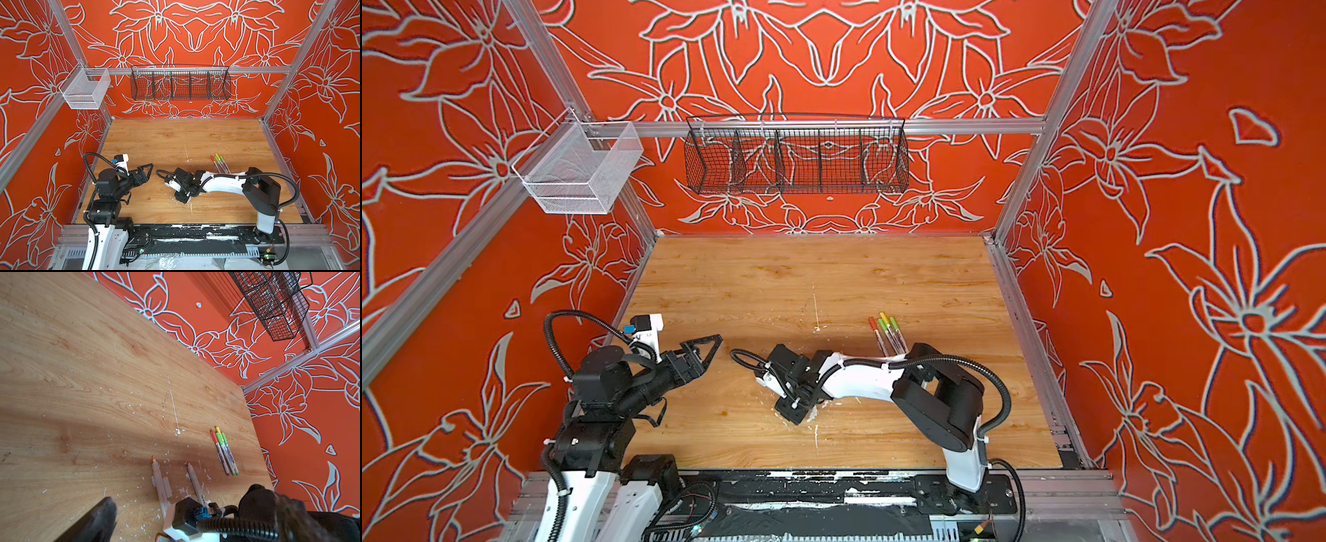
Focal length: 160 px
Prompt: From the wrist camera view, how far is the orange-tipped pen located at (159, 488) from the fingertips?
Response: 254 millimetres

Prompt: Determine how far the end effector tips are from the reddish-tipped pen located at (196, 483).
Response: 320 millimetres

